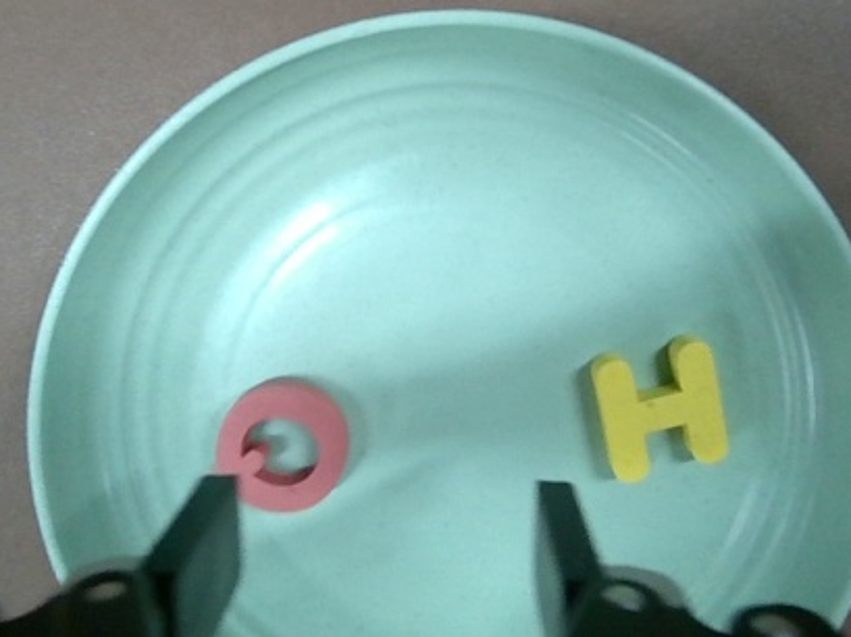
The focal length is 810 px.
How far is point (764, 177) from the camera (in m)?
0.181
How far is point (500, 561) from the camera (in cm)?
21.2
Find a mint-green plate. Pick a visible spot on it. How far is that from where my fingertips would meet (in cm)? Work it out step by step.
Where the fingertips would meet: at (386, 543), depth ≈ 16.4 cm
Mint-green plate: at (415, 213), depth ≈ 20.3 cm
Forward = object depth − fingertip depth = 20.3 − 16.4 = 3.9 cm
Right of the fingertips ≈ 0.5 cm
Down from the fingertips ≈ -6.8 cm
Straight-line distance = √(forward² + right² + down²) = √(3.9² + 0.5² + (-6.8)²) = 7.9 cm
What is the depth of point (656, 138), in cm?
19.0
